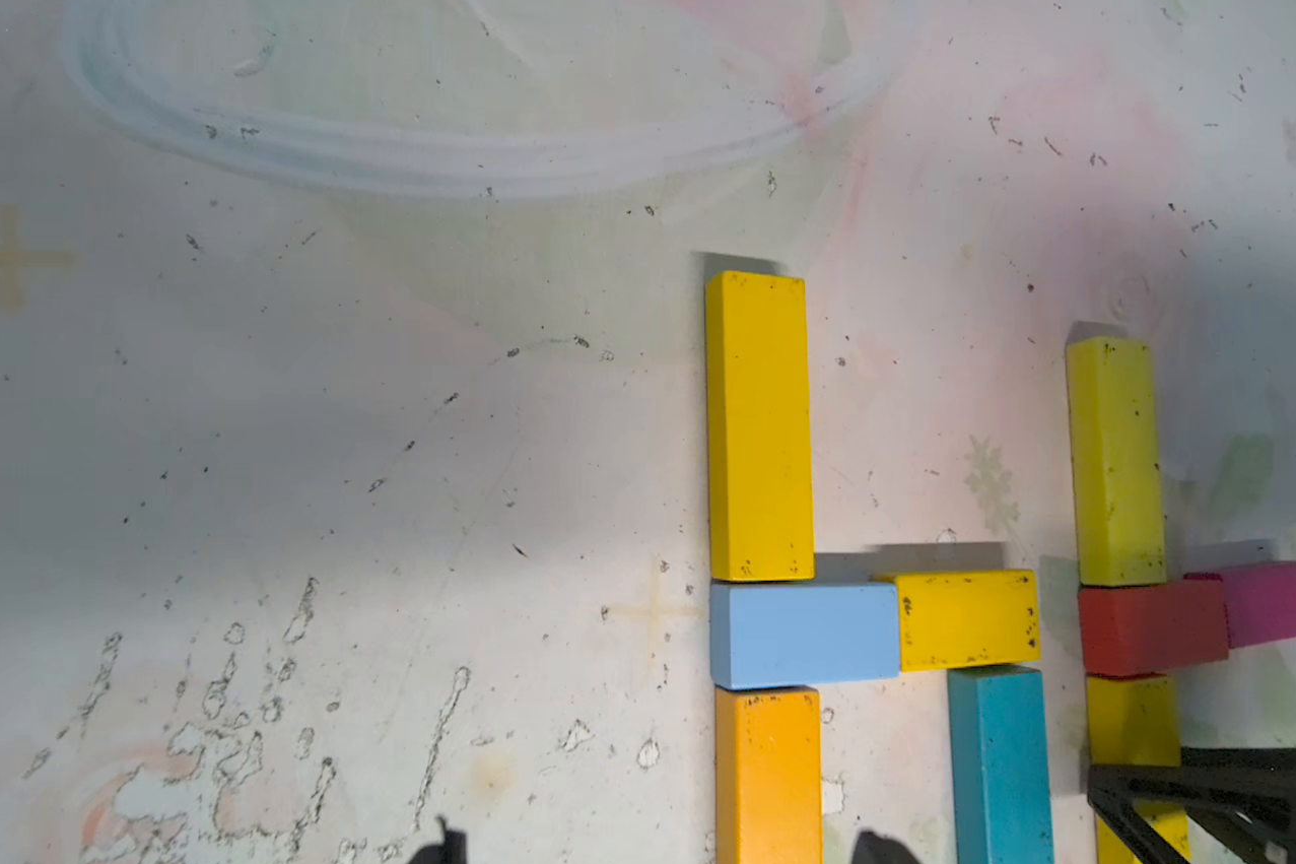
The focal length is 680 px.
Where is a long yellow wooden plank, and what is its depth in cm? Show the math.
Position in the image: (757, 424)
Edges: (707, 427), (809, 424)
Span in pixels = √((809 − 707)² + (427 − 424)²) = 102 px
Actual span ≈ 3.2 cm
Depth = focal length × actual span ÷ span in pixels = 680 × 3.2 ÷ 102 = 21.3 cm
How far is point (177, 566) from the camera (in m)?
0.172
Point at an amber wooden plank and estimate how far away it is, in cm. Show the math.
Position in the image: (768, 857)
Edges: (717, 860), (824, 860)
Span in pixels = 824 − 717 = 107 px
Actual span ≈ 3.2 cm
Depth = focal length × actual span ÷ span in pixels = 680 × 3.2 ÷ 107 = 20.3 cm
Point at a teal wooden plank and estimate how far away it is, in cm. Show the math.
Position in the image: (1003, 815)
Edges: (955, 821), (1052, 815)
Span in pixels = √((1052 − 955)² + (821 − 815)²) = 97 px
Actual span ≈ 3.3 cm
Depth = focal length × actual span ÷ span in pixels = 680 × 3.3 ÷ 97 = 23.1 cm
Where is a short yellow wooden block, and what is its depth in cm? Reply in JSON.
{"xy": [966, 617], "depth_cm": 22.8}
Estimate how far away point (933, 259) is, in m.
0.254
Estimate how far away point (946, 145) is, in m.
0.260
